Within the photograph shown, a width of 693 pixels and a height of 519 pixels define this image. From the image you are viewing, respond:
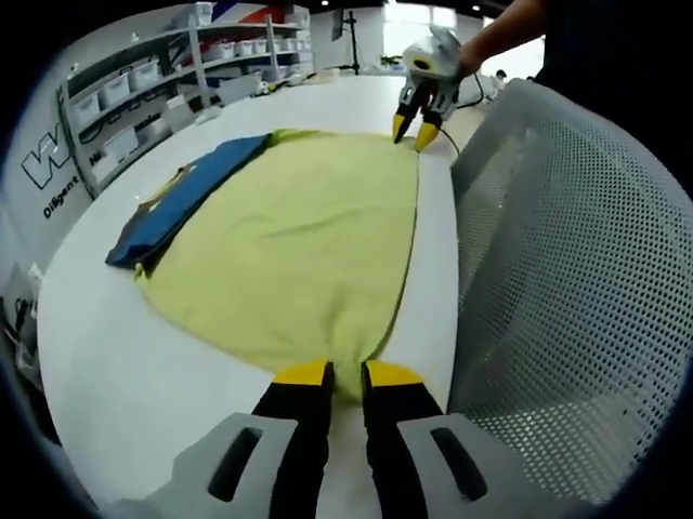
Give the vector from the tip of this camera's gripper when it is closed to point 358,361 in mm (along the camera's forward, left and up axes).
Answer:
(1, -7, -10)

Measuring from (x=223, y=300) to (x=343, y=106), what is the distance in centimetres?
60.1

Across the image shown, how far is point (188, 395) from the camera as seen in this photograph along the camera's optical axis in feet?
0.35

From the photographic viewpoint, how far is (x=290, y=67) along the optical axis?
2.96 m

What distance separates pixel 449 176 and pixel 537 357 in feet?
0.78

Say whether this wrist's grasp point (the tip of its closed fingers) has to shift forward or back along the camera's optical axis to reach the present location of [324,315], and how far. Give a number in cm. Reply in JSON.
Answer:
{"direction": "forward", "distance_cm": 2.2}

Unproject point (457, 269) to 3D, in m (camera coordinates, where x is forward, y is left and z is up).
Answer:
(0.167, -0.083, -0.008)

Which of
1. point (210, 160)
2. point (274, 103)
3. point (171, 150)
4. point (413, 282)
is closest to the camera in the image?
point (413, 282)

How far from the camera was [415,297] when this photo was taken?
0.501 ft

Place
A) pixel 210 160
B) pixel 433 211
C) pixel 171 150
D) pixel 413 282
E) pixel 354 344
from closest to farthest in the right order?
pixel 354 344 → pixel 413 282 → pixel 433 211 → pixel 210 160 → pixel 171 150

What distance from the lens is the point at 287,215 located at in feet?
0.71

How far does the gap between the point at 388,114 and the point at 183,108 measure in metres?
2.32

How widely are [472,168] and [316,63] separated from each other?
5236mm

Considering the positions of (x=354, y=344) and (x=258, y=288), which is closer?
(x=354, y=344)

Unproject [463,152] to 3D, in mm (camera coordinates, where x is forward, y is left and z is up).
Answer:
(267, -156, 147)

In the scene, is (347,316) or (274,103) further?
(274,103)

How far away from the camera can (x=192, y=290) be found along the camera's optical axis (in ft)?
0.53

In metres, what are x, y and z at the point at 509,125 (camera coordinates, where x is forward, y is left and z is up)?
(0.186, -0.183, 0.154)

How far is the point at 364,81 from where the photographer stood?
1.07 meters

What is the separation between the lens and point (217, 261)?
0.597 ft

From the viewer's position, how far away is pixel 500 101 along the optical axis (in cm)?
18.4

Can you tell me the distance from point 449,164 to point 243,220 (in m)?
0.27

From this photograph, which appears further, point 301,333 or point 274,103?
point 274,103

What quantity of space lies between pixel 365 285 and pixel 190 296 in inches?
5.75

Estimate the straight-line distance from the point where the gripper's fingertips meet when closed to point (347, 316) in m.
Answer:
0.03

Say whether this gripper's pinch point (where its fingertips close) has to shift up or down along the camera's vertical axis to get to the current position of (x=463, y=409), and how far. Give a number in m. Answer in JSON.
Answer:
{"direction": "down", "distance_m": 0.039}

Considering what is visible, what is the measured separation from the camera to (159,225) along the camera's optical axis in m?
0.22
